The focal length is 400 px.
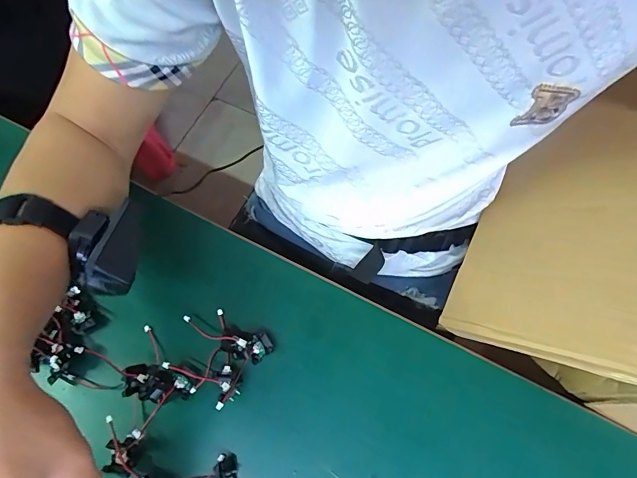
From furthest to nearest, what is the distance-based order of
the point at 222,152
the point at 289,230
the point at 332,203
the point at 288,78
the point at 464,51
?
1. the point at 222,152
2. the point at 289,230
3. the point at 332,203
4. the point at 288,78
5. the point at 464,51

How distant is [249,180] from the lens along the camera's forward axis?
1.22 meters

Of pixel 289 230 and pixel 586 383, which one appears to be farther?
pixel 289 230

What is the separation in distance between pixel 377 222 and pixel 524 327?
6.76 inches

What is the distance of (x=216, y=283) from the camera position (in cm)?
37.6

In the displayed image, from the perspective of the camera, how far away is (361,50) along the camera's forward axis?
0.26m

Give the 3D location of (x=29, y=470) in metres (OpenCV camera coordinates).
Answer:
(-0.136, 0.109, 0.187)

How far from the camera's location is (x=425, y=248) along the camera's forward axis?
470mm

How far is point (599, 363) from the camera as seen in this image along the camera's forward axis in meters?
0.29

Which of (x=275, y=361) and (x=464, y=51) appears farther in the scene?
(x=275, y=361)

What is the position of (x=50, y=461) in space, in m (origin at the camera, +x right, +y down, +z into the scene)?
(-0.133, 0.110, 0.196)

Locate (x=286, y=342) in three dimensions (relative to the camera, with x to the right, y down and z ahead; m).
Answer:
(-0.028, 0.092, 0.353)

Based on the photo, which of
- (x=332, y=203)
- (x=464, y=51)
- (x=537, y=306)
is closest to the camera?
(x=464, y=51)

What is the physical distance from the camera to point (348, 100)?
0.30 metres

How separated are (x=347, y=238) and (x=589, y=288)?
239 mm

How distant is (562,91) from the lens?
0.28m

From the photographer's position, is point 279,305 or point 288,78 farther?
point 279,305

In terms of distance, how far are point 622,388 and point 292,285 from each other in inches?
10.98

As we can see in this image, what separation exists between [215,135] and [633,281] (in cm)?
120.3

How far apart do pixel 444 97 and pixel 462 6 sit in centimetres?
7.1

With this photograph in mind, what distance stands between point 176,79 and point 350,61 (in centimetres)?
13.6

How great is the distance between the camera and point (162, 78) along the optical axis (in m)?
0.29

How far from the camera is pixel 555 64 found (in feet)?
0.85
